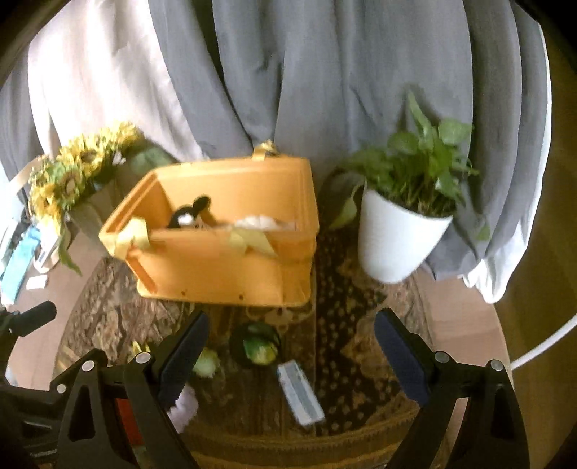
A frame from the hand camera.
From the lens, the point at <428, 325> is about 29.1 cm away.
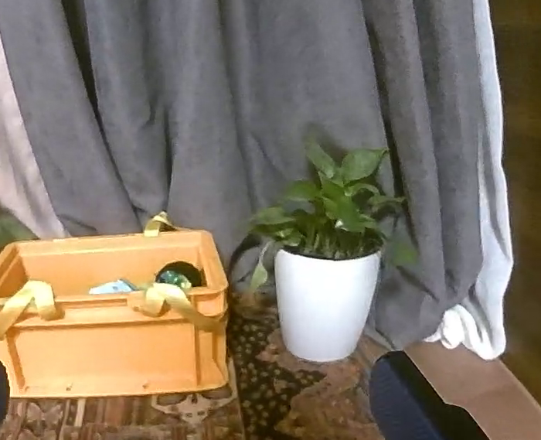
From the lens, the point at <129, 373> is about 52.9 cm away.
